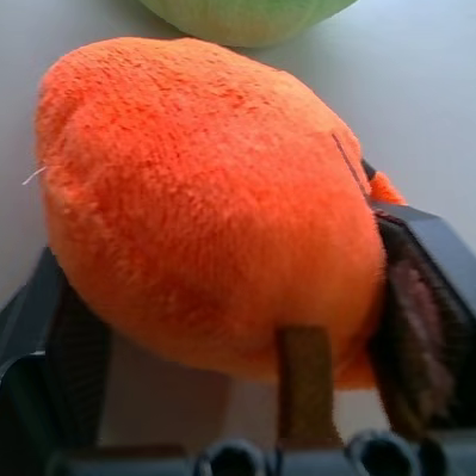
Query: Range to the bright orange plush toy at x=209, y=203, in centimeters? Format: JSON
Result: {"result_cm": 6.4}
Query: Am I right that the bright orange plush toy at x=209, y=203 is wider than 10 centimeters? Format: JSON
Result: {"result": false}
